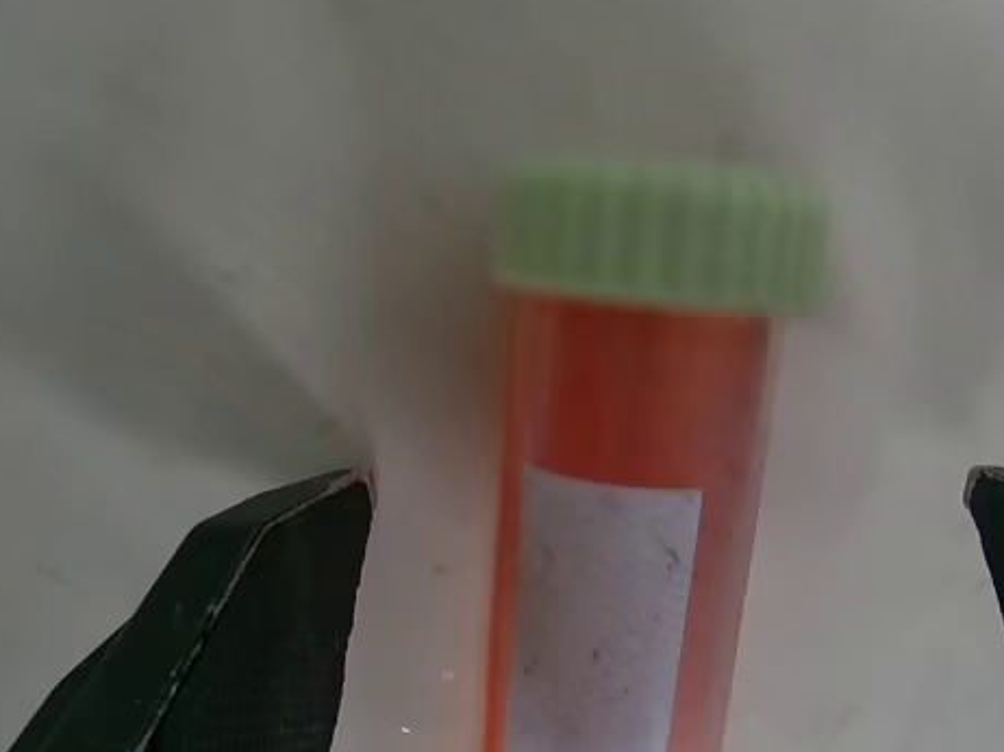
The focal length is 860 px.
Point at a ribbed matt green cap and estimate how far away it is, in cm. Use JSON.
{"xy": [639, 235], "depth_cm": 7.8}
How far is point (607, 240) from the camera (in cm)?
7.8
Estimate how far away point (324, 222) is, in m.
0.094
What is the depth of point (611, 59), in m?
0.095
